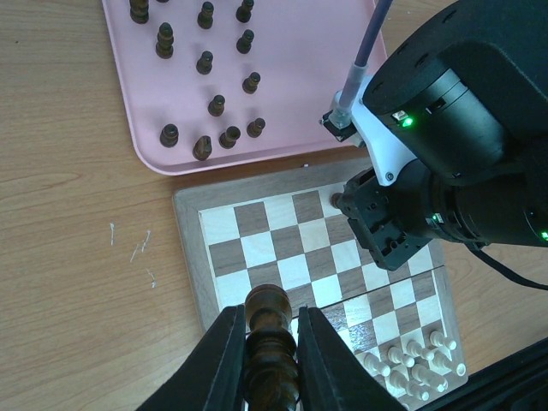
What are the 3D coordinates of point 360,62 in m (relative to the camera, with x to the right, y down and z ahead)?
(0.054, -0.088, 0.202)

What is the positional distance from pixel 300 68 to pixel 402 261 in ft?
0.811

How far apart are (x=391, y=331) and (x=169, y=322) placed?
0.236 metres

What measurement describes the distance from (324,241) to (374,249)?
10.9 centimetres

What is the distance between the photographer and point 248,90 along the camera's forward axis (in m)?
0.349

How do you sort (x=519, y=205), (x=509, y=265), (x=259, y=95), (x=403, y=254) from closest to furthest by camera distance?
(x=519, y=205)
(x=403, y=254)
(x=259, y=95)
(x=509, y=265)

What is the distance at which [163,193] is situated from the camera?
1.053 feet

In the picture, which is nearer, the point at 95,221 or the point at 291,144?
the point at 95,221

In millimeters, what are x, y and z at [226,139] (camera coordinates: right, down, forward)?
(-42, -65, 318)

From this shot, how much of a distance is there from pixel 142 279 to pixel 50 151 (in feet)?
0.458

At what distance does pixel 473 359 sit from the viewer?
1.430 ft

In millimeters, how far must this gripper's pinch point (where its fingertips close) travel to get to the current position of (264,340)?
25

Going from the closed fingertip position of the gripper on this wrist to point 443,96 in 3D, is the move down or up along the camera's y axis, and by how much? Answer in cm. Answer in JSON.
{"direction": "up", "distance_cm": 7.7}

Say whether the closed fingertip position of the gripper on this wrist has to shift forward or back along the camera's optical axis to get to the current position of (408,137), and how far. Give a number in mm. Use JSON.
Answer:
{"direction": "forward", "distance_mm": 55}

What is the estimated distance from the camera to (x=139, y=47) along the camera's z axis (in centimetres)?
32.1

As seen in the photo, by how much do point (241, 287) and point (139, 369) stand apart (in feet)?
0.385

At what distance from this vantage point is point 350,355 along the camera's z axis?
6.3cm

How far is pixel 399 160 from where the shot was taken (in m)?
0.233

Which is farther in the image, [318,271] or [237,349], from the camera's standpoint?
[318,271]

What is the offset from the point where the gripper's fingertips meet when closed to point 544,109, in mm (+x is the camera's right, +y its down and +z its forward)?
(92, -68, 17)

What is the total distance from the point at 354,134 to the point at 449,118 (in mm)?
116

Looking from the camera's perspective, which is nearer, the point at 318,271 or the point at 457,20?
the point at 457,20

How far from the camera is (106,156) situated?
1.005 feet

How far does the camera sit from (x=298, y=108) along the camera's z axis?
374mm

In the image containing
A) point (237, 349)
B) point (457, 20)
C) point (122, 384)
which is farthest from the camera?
point (122, 384)

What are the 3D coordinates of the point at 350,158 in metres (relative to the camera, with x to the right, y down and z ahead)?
(0.094, -0.057, 0.396)

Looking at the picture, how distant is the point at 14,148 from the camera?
0.283 m
